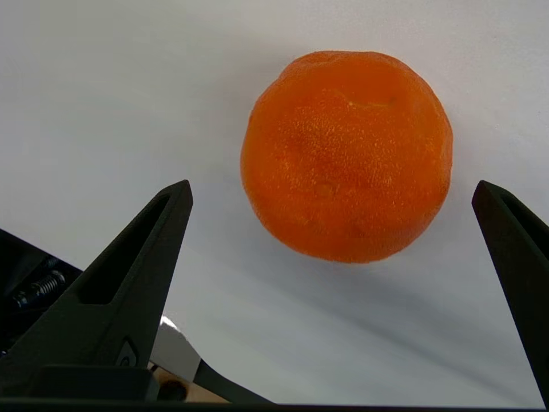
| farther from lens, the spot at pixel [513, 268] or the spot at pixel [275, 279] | the spot at pixel [275, 279] |
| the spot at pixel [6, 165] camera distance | 0.219m |
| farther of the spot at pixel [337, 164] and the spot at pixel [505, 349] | the spot at pixel [505, 349] |
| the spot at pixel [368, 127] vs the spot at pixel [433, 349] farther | the spot at pixel [433, 349] |
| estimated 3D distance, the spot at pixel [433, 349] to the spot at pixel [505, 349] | 0.037m |
